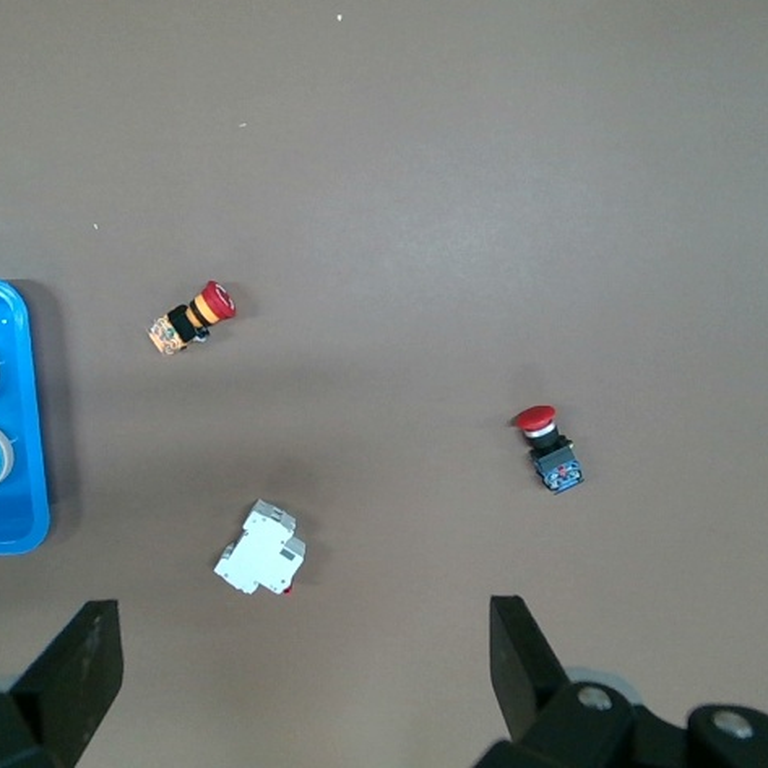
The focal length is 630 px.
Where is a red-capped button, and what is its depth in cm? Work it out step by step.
Position in the image: (535, 418)
Edges: (517, 425), (554, 412)
Apparent size = sqrt((554 - 517)^2 + (425 - 412)^2) = 39 px
Physical size: about 3.5 cm
Depth = focal length * physical size / apparent size = 630 * 3.5 / 39 = 56.5 cm
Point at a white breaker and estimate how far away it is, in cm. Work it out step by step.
Position in the image: (265, 557)
Edges: (243, 590), (290, 516)
Apparent size = sqrt((290 - 243)^2 + (590 - 516)^2) = 88 px
Physical size: about 8.3 cm
Depth = focal length * physical size / apparent size = 630 * 8.3 / 88 = 59.4 cm
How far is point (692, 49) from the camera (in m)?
0.557
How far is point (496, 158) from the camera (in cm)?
57.3
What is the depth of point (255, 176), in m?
0.580
